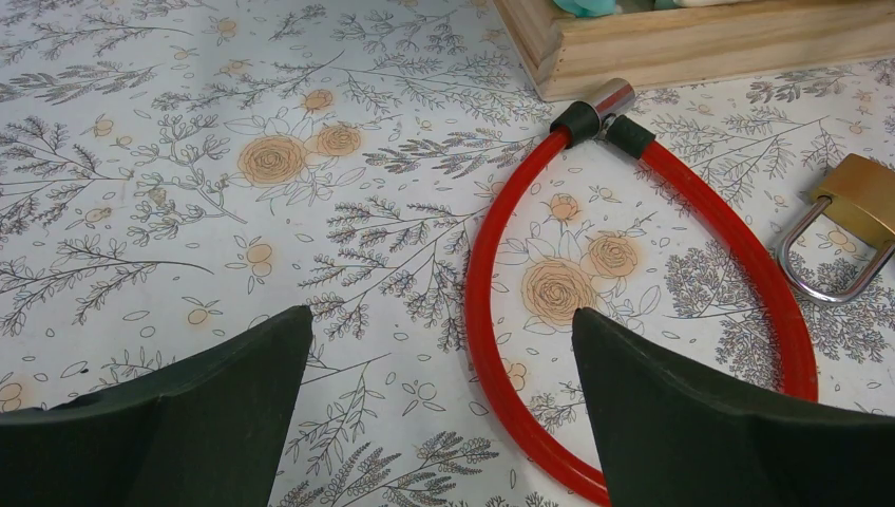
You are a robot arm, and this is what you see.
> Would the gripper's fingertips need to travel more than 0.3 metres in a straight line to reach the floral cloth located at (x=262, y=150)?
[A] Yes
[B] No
B
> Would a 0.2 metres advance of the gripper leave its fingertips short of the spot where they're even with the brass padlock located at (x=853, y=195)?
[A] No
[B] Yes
A
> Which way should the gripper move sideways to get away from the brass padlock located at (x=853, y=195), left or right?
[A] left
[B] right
A
